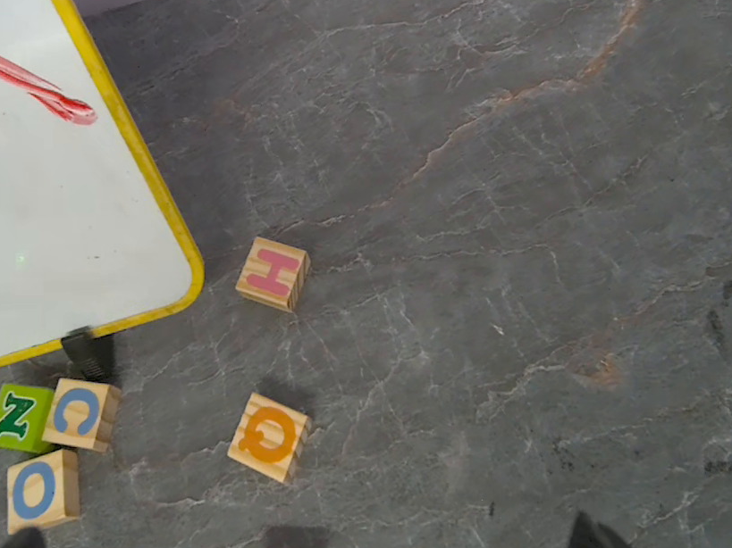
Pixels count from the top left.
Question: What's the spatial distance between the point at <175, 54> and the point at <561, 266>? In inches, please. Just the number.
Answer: 10.9

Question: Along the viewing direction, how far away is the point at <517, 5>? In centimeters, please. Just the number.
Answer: 37.3

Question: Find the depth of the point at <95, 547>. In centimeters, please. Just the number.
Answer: 28.6

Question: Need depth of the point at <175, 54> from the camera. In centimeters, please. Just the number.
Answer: 39.0

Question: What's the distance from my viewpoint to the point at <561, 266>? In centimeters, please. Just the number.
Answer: 31.3

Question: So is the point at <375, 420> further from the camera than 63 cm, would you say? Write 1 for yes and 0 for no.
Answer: 0

